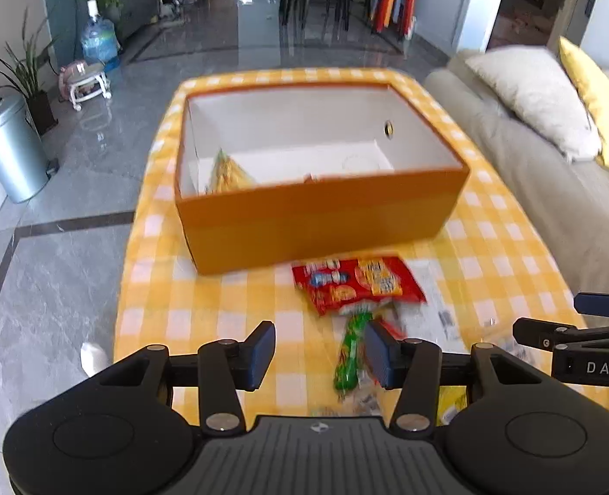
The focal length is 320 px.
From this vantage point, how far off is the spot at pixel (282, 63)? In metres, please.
About 1.768 m.

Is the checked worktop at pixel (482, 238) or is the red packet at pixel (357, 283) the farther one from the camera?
The checked worktop.

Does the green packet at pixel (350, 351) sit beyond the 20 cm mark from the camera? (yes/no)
Yes.

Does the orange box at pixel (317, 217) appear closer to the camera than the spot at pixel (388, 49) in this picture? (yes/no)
Yes.

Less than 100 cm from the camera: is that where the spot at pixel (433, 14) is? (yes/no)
No.

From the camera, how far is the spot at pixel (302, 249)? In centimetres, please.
About 33.7 cm.

